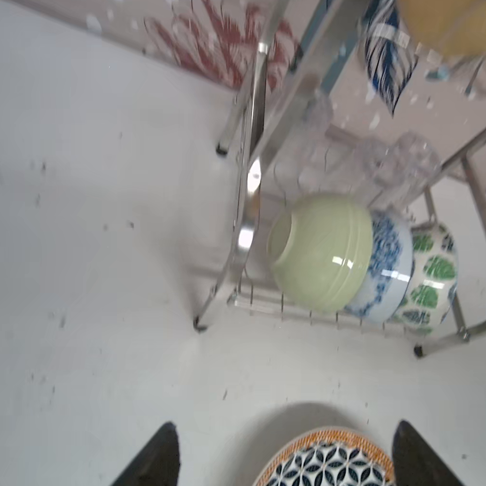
**By how much should the gripper move forward to bring its tips level with the leaf-print bowl located at (421, 313)? Measure in mm. Digits only.**
206

**what's the side-to-side gap from the fingers to the blue-white bowl located at (373, 305)
Measure in mm. Digits only. Count right as positive.**
88

**Estimate how much forward motion is left before the fingertips come level with the blue-white bowl located at (373, 305). Measure in mm. Digits only.**
191

**On which side, left or right, of the fingers is the leaf-print bowl located at (421, 313)?**
right

**In the direction the gripper is pointing, how far off is the pale green bowl located at (319, 245)? Measure in mm. Digits only.**
186

